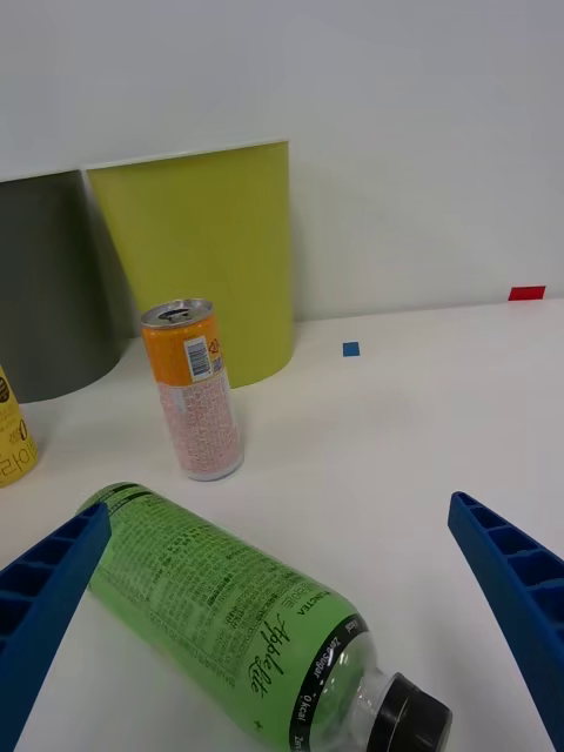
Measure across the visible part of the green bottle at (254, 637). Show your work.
True size ≈ 6.2 cm
Edge pixels: (206, 691), (308, 578)
Apparent size = √((308 - 206)² + (691 - 578)²) = 152 px
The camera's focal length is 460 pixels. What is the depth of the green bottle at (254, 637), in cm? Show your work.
Distance from the camera = focal length × true size / apparent size = 460 × 6.2 / 152 = 18.8 cm
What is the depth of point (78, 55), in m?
0.497
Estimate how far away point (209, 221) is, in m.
0.400
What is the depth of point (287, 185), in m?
0.451
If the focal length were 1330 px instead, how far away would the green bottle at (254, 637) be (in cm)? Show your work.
Distance from the camera = focal length × true size / apparent size = 1330 × 6.2 / 152 = 54.2 cm
